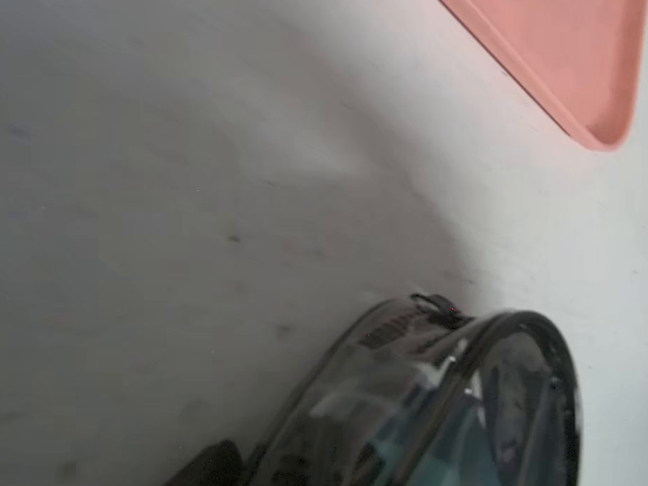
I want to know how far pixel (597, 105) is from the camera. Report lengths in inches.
7.5 inches
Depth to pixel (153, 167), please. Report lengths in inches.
4.0 inches
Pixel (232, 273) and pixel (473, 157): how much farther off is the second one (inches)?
1.5 inches
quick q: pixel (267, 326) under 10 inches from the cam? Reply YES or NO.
YES
